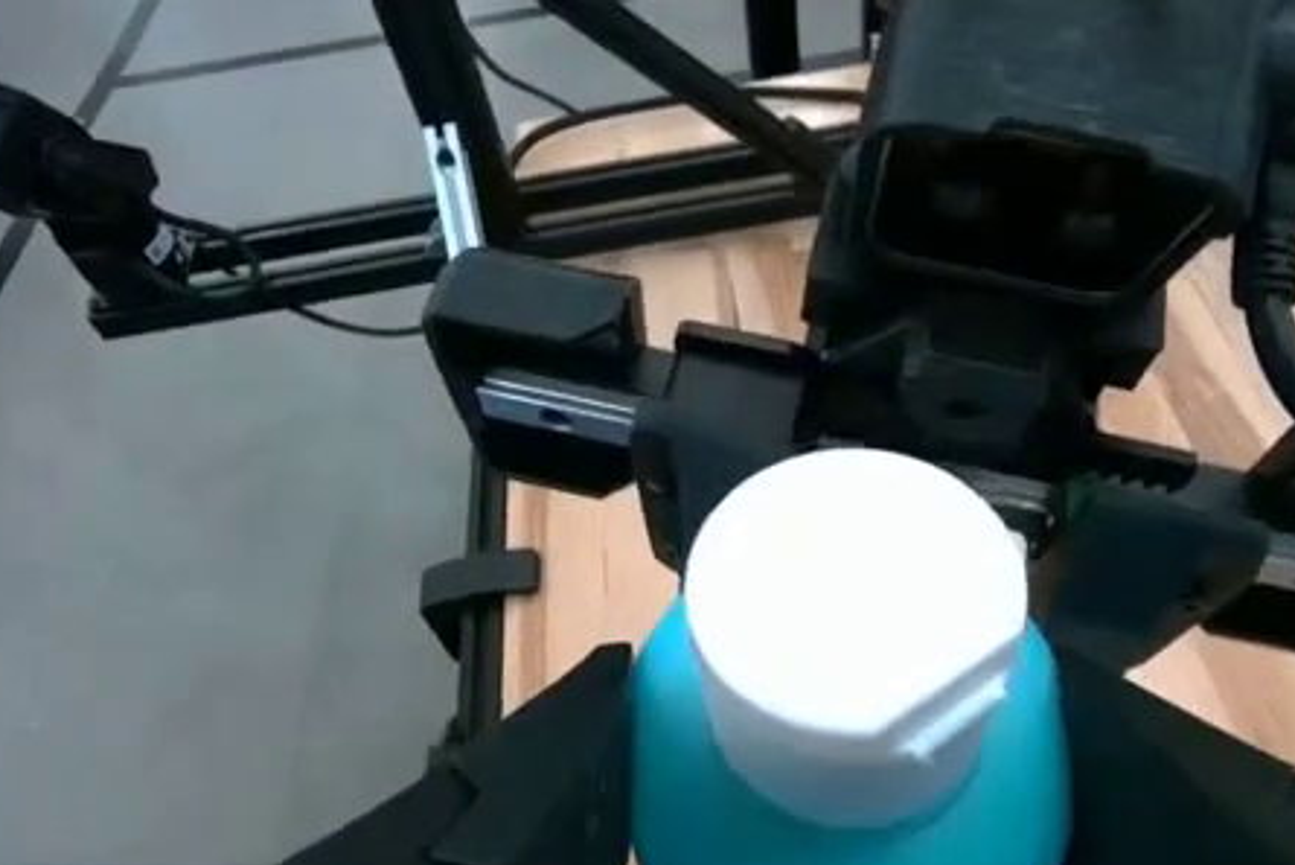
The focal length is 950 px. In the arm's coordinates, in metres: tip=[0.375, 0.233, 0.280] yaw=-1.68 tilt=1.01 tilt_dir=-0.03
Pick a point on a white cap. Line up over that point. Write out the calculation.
White cap: at (857, 618)
Going straight down, the gripper lands at: (838, 690)
Gap right in the image: about 0.003 m
Gap up in the image: about -0.011 m (as if seen from straight overhead; perspective puts the point's pixel above the landing spot)
Image right, in the arm's axes = (cos(yaw), sin(yaw)) = (cos(-1.68), sin(-1.68)) = (-0.109, -0.994)
Image up, in the arm's axes = (-sin(yaw), cos(yaw)) = (0.994, -0.109)
Move = gap right * image right + gap up * image up = 0.003 * (-0.109, -0.994) + (-0.011) * (0.994, -0.109) = (-0.011, -0.002) m
Target = tip + move = (0.375, 0.233) + (-0.011, -0.002) = (0.364, 0.231) m
Distance to move = sqrt((-0.011)^2 + (-0.002)^2) = 0.011 m
Lined up before moving (within 0.02 m)? 0.011 < 0.02, so yes
